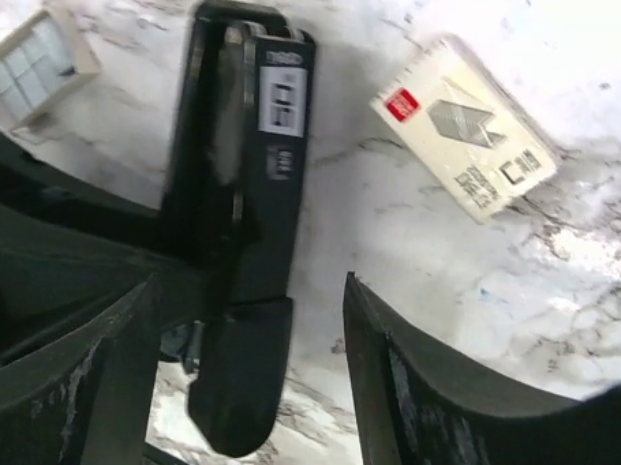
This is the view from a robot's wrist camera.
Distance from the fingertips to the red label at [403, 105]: 8 cm.
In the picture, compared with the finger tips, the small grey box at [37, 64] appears higher.
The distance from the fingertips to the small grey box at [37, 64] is 15 cm.
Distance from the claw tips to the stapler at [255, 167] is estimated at 4 cm.
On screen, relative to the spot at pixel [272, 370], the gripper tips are higher.
